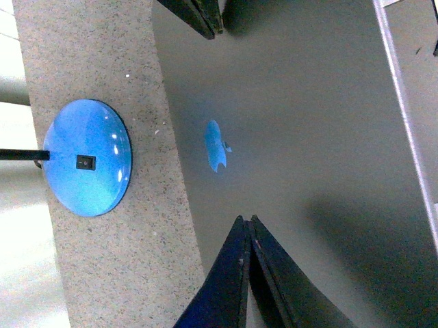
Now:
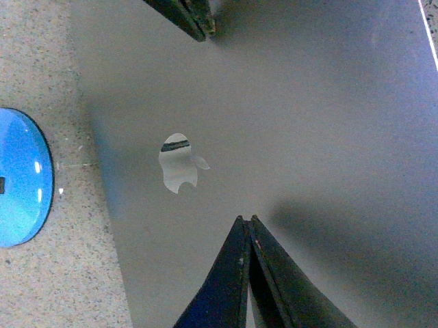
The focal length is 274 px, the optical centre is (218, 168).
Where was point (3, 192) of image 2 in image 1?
[93, 168]
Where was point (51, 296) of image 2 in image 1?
[129, 258]
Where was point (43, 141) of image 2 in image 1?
[123, 127]
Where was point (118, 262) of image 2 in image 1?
[190, 229]
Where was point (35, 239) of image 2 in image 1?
[114, 210]
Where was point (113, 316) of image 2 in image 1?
[185, 274]
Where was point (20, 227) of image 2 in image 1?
[105, 200]
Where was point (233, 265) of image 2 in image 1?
on the gripper
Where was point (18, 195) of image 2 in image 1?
[104, 172]
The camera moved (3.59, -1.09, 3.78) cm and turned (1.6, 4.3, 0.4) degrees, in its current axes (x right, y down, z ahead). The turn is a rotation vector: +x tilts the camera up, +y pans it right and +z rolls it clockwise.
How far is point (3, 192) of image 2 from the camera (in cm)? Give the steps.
Same point in image 1: (93, 168)
Lens distortion: small
With the camera's turn undone = (93, 168) rotated by (-1.6, -4.3, -0.4) degrees = (67, 177)
Shift in x = 67 - 3 = 64 px
Pixels from centre = 67 - 218 = -151 px
Depth = (focal length * move right - pixels from centre * move ahead) / shift = (274 * 3.59 - (-151) * 3.78) / 64 = (983.66 - (-570.78)) / 64 = 1554.44 / 64 = 24.3 cm
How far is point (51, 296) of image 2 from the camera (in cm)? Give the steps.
Same point in image 1: (129, 258)
Lens distortion: small
With the camera's turn undone = (129, 258) rotated by (-1.6, -4.3, -0.4) degrees = (105, 270)
Shift in x = 105 - 51 = 54 px
Pixels from centre = 105 - 218 = -113 px
Depth = (focal length * move right - pixels from centre * move ahead) / shift = (274 * 3.59 - (-113) * 3.78) / 54 = (983.66 - (-427.14)) / 54 = 1410.8 / 54 = 26.1 cm
